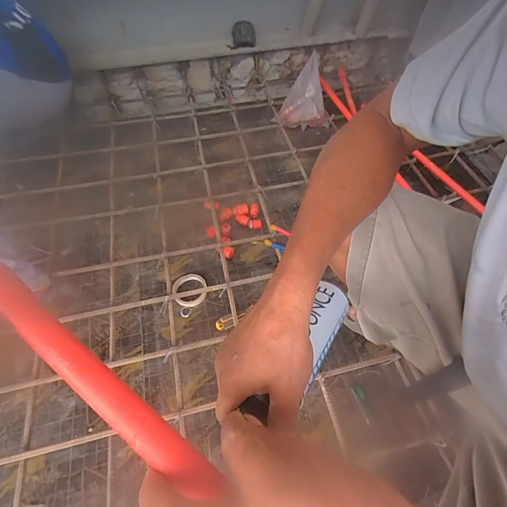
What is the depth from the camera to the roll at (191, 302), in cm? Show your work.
Edges: (171, 291), (207, 291)
Actual size across the line of sight ≈ 9.7 cm
Apparent size = 207 − 171 = 36 px
Focal length ≈ 300 px
Distance from the camera = focal length × actual size ÷ apparent size = 300 × 9.7 ÷ 36 = 80.8 cm
